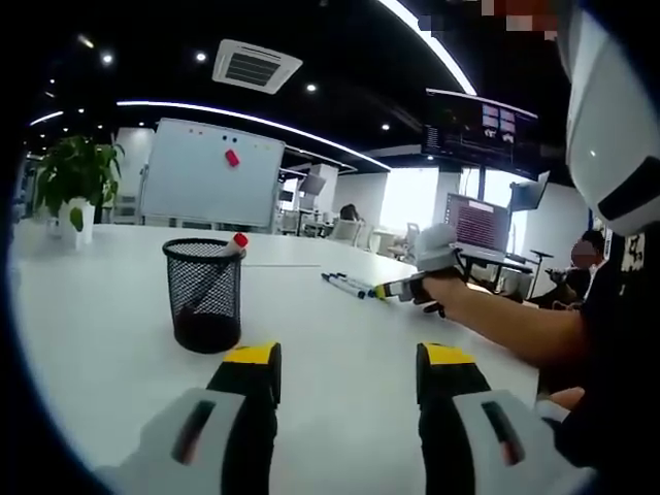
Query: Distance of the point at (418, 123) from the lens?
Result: 344.4 cm.
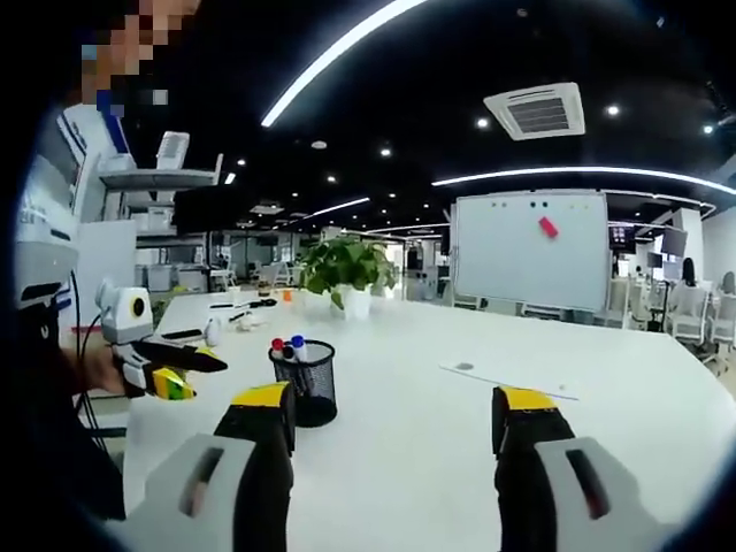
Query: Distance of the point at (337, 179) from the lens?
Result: 432.9 cm.
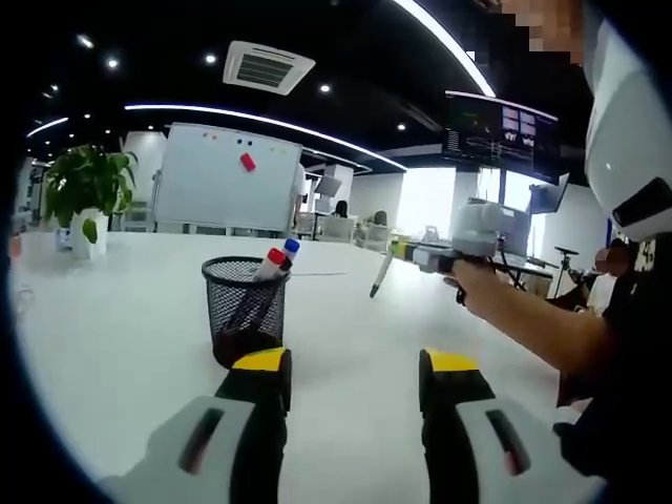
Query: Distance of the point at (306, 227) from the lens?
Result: 470.5 cm.
